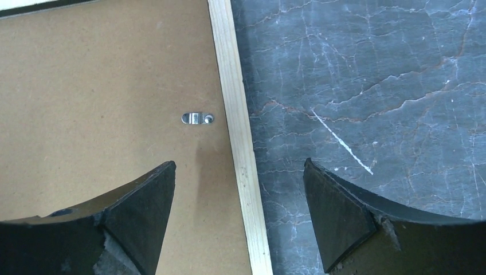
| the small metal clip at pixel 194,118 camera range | 18.1 cm |
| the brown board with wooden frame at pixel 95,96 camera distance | 18.2 cm |
